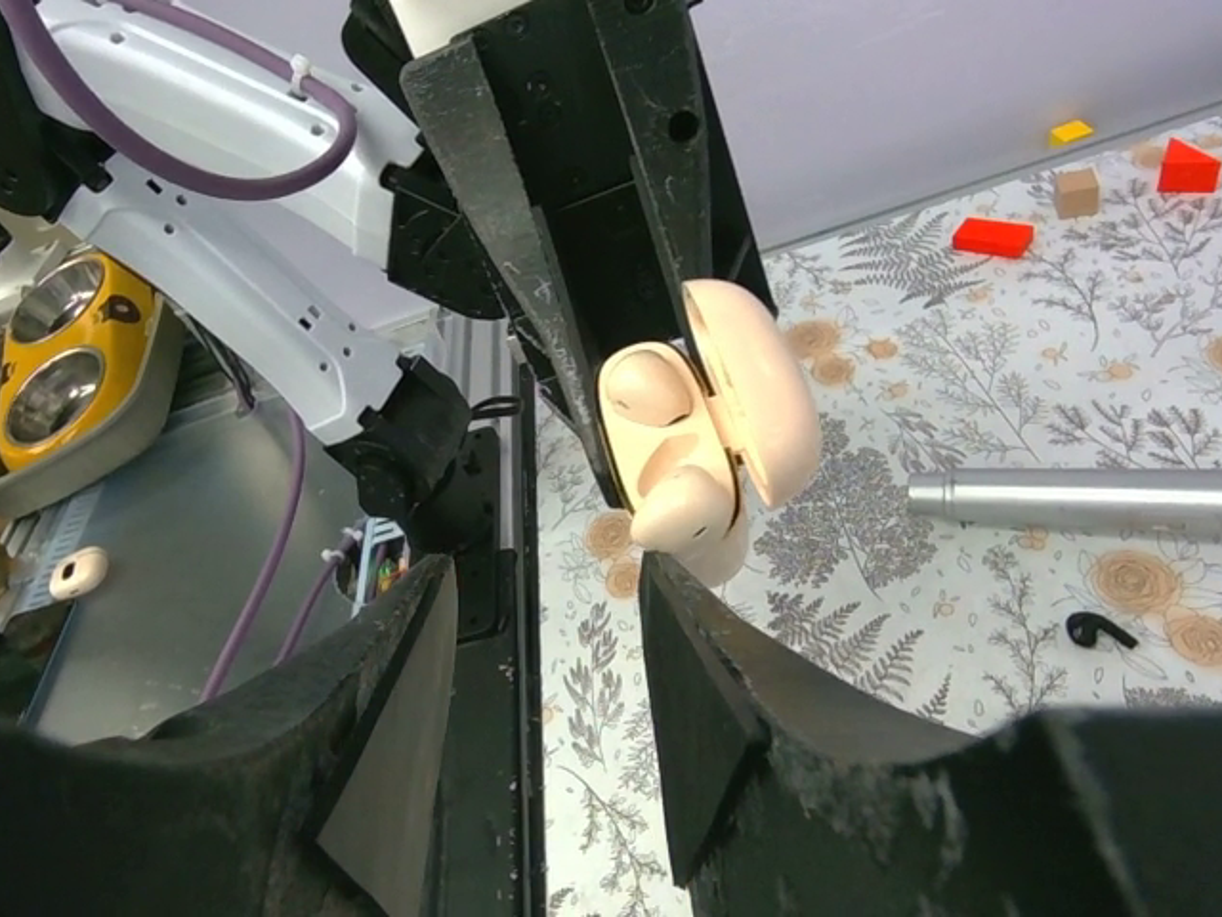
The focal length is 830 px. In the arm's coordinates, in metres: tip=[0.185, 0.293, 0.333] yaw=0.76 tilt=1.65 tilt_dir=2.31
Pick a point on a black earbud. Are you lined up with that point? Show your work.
Black earbud: at (1098, 629)
Spot straight below the gripper: below the picture
Offset right in the picture ≈ 0.181 m
Offset up in the picture ≈ 0.145 m
Picture right, in the arm's axes = (cos(yaw), sin(yaw)) = (cos(0.76), sin(0.76)) = (0.725, 0.689)
Picture up, in the arm's axes = (-sin(yaw), cos(yaw)) = (-0.689, 0.725)
Move = offset right × picture right + offset up × picture up = 0.181 × (0.725, 0.689) + 0.145 × (-0.689, 0.725) = (0.031, 0.230) m
Target = tip + move = (0.185, 0.293) + (0.031, 0.230) = (0.216, 0.523) m
Length of the move = √(0.031² + 0.230²) = 0.232 m
Lined up (within 0.02 m)? 0.232 ≥ 0.02, so no
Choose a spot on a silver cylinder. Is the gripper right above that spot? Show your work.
Silver cylinder: at (1148, 501)
Spot straight below the gripper: below the picture
Offset right in the picture ≈ 0.222 m
Offset up in the picture ≈ 0.196 m
Picture right, in the arm's axes = (cos(yaw), sin(yaw)) = (cos(0.76), sin(0.76)) = (0.725, 0.689)
Picture up, in the arm's axes = (-sin(yaw), cos(yaw)) = (-0.689, 0.725)
Move = offset right × picture right + offset up × picture up = 0.222 × (0.725, 0.689) + 0.196 × (-0.689, 0.725) = (0.026, 0.295) m
Target = tip + move = (0.185, 0.293) + (0.026, 0.295) = (0.211, 0.588) m
Length of the move = √(0.026² + 0.295²) = 0.296 m
Lined up (within 0.02 m)? 0.296 ≥ 0.02, so no
